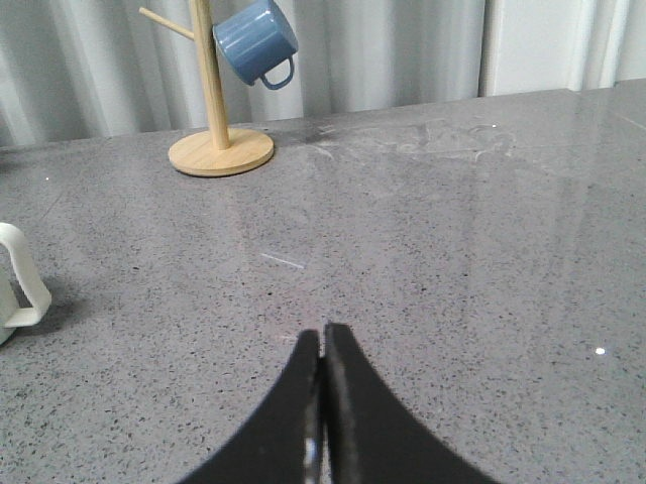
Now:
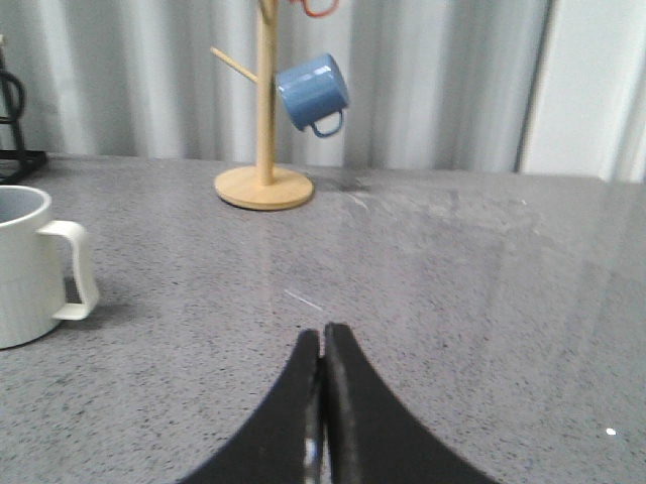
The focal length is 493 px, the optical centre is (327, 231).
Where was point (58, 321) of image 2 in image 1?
[11, 329]
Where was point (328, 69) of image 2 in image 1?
[268, 12]
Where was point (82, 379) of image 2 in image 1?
[43, 388]
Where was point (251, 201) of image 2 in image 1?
[210, 168]
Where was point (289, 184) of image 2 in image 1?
[247, 143]
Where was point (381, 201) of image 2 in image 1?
[346, 147]
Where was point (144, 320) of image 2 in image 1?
[105, 313]
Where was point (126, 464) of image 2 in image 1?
[98, 472]
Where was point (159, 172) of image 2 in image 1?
[110, 153]
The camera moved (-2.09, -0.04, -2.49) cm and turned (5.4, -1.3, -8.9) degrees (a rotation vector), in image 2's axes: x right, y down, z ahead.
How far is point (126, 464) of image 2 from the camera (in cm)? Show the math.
Same point in image 1: (98, 472)
Lens distortion: small
Without the rotation = (98, 472) rotated by (-5.4, 1.3, 8.9) degrees = (61, 489)
Parallax in x = 61 − 126 = -65 px
Pixels from centre = 61 − 327 = -266 px
Depth = (focal length × move right − pixels from centre × move ahead) ÷ parallax = (493 × (-2.09) − (-266) × (-2.49)) ÷ (-65) = (-1030.37 − 662.34) ÷ (-65) = -1692.71 ÷ (-65) = 26.0 cm
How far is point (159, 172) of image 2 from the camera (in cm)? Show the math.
Same point in image 1: (110, 153)
Lens distortion: small
Without the rotation = (110, 153) rotated by (-5.4, 1.3, 8.9) degrees = (137, 169)
Parallax in x = 137 − 159 = -22 px
Pixels from centre = 137 − 327 = -190 px
Depth = (focal length × move right − pixels from centre × move ahead) ÷ parallax = (493 × (-2.09) − (-190) × (-2.49)) ÷ (-22) = (-1030.37 − 473.1) ÷ (-22) = -1503.47 ÷ (-22) = 68.3 cm
